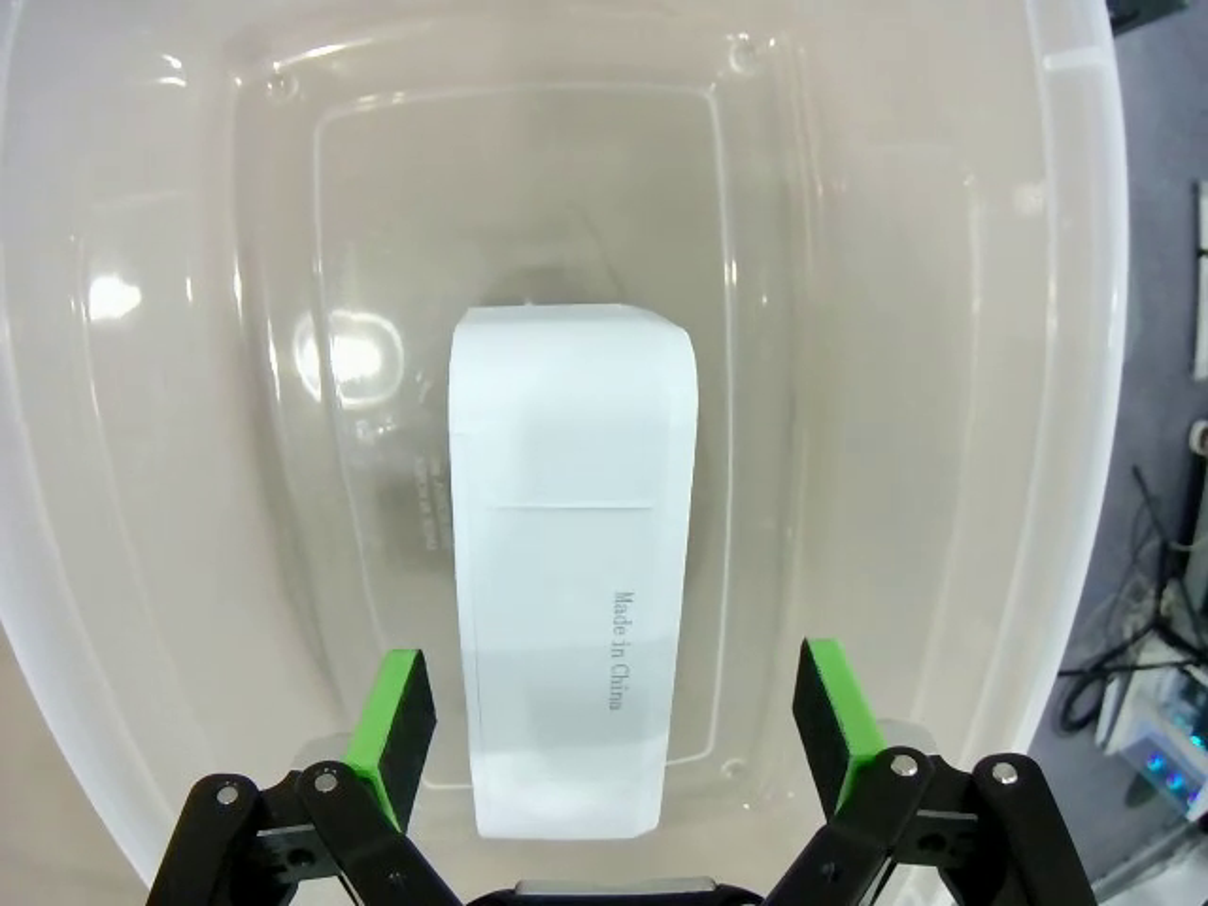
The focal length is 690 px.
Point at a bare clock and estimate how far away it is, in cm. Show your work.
Pixel: (570, 567)
Edges: (455, 571), (684, 571)
Size in pixels = 684 - 455 = 229 px
True size ≈ 4.5 cm
Distance = focal length * true size / size in pixels = 690 * 4.5 / 229 = 13.6 cm
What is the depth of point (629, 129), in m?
0.173
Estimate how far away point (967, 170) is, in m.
0.133
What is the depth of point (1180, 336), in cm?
130.5
